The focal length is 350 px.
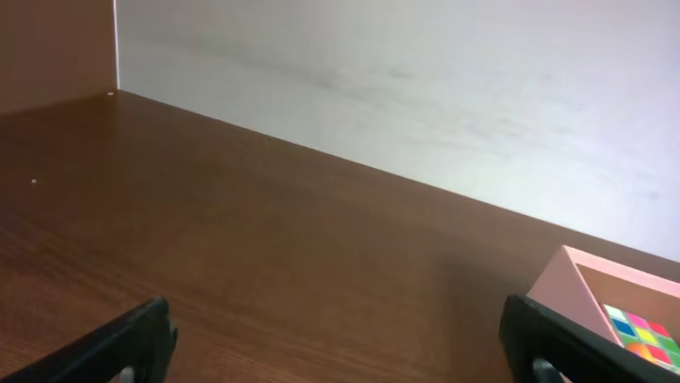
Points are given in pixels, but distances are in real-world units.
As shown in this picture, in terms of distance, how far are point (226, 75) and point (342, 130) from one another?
0.760ft

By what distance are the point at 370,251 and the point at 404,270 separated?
0.046 m

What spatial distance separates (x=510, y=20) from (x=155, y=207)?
0.540 metres

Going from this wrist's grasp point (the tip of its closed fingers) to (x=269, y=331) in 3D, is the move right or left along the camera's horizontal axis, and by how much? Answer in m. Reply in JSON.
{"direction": "left", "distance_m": 0.059}

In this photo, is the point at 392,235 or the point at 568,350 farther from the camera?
the point at 392,235

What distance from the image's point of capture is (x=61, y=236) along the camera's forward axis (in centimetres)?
32.0

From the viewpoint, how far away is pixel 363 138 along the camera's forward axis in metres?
0.615

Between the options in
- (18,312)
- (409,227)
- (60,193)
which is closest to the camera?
(18,312)

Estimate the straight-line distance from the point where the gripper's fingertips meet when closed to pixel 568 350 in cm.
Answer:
5.4

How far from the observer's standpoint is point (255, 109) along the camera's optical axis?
63.5 centimetres

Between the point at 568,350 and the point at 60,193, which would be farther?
the point at 60,193

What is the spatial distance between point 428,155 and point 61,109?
60.4 centimetres

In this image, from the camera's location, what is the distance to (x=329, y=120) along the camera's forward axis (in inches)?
24.19

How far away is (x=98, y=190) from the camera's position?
0.391m

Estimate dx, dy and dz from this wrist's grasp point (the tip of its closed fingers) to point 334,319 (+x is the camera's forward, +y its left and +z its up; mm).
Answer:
(219, 5, -82)

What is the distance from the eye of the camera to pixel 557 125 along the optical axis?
0.541 metres

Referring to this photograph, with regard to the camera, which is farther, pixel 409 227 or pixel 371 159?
pixel 371 159

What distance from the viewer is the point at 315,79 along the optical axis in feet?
1.937

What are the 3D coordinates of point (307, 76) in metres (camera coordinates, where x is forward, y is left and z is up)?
(0.590, 0.057, 0.199)

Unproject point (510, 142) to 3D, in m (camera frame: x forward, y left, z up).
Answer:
(0.566, -0.279, 0.083)

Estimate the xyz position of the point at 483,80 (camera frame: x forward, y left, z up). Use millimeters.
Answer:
(537, -223, 175)

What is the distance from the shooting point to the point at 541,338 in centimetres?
7.7

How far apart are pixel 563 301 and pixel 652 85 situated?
16.16 inches

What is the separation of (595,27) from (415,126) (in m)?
0.281

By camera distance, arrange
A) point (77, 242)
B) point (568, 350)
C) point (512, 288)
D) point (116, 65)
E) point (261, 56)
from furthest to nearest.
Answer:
point (116, 65) → point (261, 56) → point (512, 288) → point (77, 242) → point (568, 350)

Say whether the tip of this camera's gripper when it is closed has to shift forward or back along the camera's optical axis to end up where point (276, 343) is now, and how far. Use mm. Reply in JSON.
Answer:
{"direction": "forward", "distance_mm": 185}

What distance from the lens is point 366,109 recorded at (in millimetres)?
593
